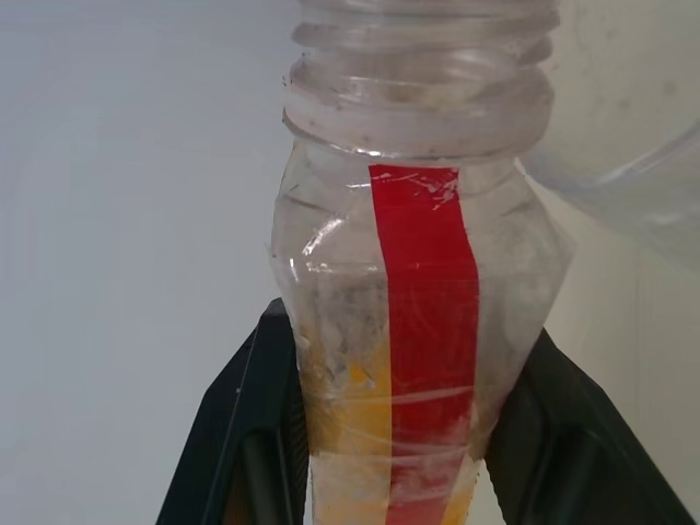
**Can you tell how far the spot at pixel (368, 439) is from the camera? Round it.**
About 3 inches.

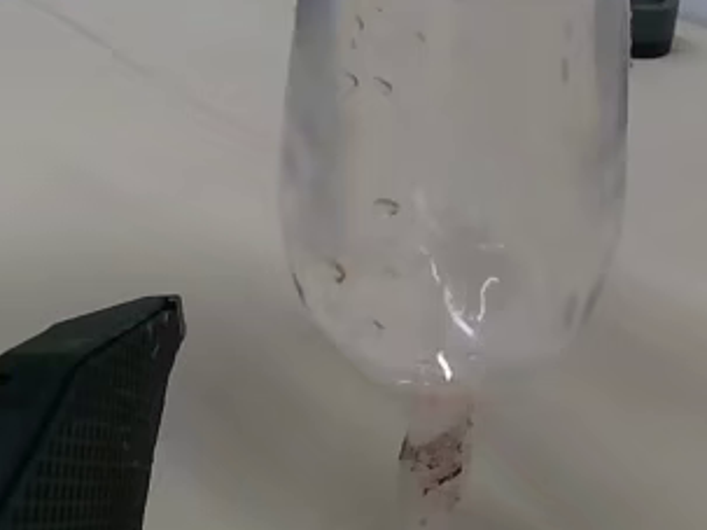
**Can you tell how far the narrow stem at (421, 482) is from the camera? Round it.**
About 9 inches.

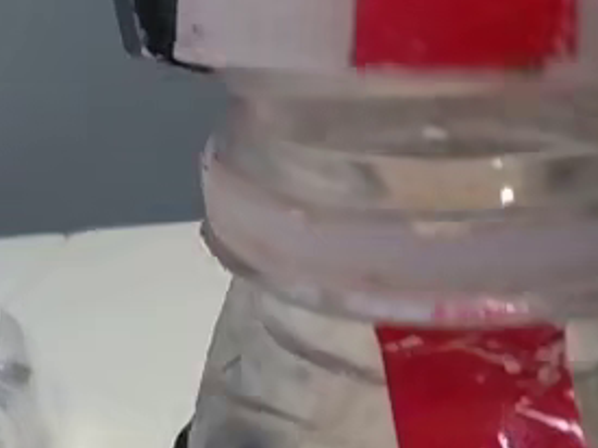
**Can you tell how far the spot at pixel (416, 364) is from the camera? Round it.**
About 2 inches.

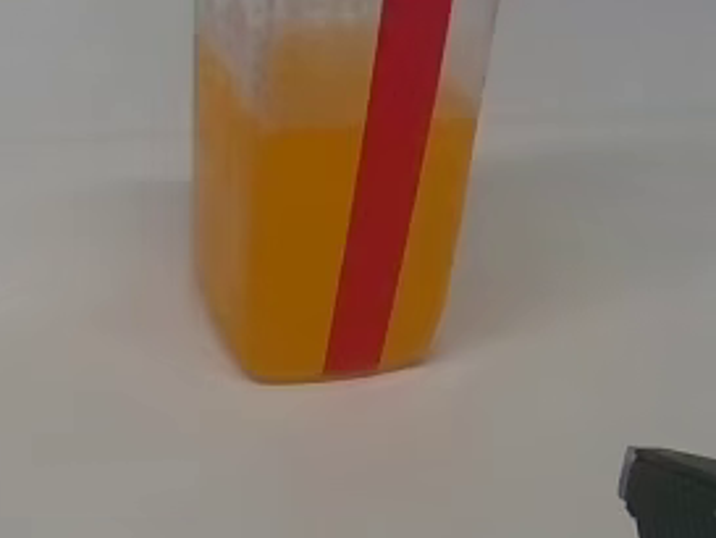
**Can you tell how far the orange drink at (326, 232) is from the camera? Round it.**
About 7 inches.

